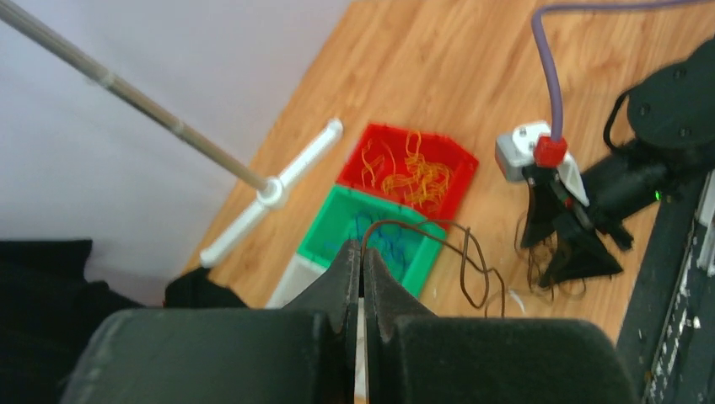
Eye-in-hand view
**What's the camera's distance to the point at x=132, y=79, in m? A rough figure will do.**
The point at x=132, y=79 sits about 0.57 m away.

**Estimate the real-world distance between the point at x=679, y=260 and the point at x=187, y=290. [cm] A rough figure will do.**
approx 73 cm

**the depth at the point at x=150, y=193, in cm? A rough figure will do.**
Approximately 64 cm.

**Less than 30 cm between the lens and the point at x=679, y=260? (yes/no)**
no

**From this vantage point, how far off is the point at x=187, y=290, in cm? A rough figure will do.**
Roughly 65 cm.

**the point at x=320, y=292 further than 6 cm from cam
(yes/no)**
yes

